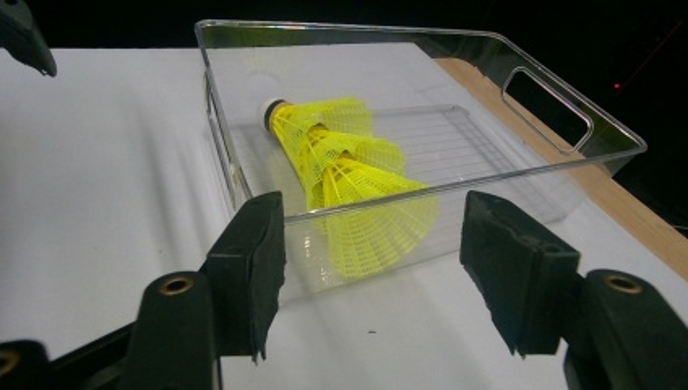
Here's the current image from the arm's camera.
The camera depth at the spot at <312, 83> is 11.0 inches.
The distance from the camera to the spot at <54, 317> is 6.2 inches.
Along the camera's viewing axis, the spot at <573, 216> is 11.3 inches out.
